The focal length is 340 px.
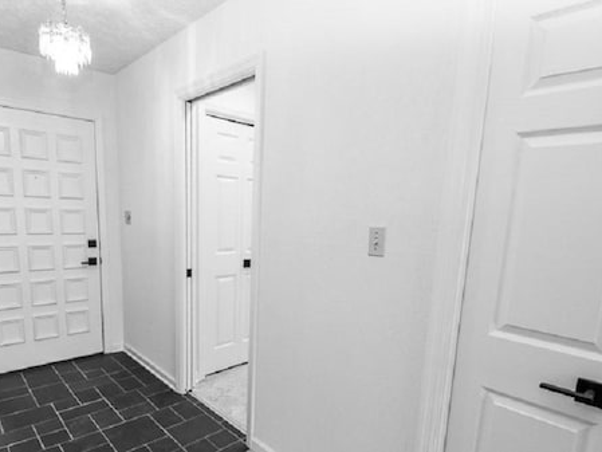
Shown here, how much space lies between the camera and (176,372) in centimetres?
244

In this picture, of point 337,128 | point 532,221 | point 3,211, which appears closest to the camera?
point 532,221

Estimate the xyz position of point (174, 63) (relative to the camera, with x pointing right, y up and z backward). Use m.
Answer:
(-0.89, 1.13, -2.25)

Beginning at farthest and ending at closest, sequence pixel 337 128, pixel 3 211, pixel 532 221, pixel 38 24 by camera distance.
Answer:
pixel 3 211 → pixel 38 24 → pixel 337 128 → pixel 532 221

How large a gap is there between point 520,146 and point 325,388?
1.23 meters

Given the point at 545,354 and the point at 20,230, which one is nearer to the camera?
the point at 545,354

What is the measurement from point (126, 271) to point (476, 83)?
293 cm

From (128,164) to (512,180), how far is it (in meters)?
2.75

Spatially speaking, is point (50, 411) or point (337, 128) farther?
point (50, 411)

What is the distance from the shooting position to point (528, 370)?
113 cm

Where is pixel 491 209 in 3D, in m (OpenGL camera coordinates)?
(0.59, 0.05, -1.16)

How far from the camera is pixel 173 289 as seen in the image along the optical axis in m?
2.42

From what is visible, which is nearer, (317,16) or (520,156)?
(520,156)

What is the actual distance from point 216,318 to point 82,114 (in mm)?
2086

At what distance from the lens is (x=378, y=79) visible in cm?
134

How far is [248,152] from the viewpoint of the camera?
8.83 ft

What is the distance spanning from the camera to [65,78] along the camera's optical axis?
2.59 metres

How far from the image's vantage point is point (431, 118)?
124 cm

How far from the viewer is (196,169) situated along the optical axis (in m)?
2.30

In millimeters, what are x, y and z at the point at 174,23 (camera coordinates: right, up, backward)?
(-823, 1306, -2086)

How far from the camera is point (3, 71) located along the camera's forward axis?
7.59ft

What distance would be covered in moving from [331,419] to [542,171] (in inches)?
50.4

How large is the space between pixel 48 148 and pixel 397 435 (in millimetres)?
3080
